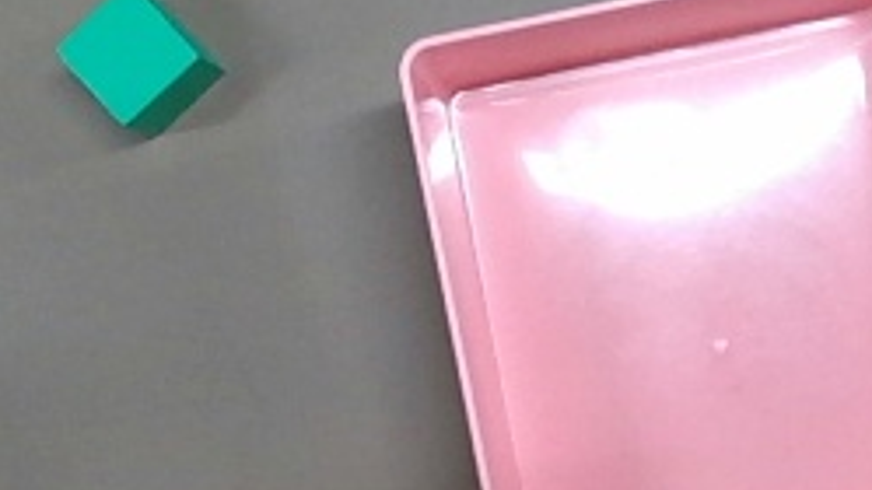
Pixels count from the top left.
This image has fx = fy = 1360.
Suppose the arm on whichever side of the frame is closer handles the green cube at <131, 54>. Is that the left-side arm?

yes

If this picture were projected onto a screen, which side would the green cube at <131, 54> be on for the audience in front: right or left?

left

Were the pink tray at <723, 225> exchanged with an item placed at the very middle of the picture, in which direction, right or left, would the pink tray at <723, 225> be carried?

left

Which of the image's two halves, right or left, should you print if you want the part of the pink tray at <723, 225> in the print?

right

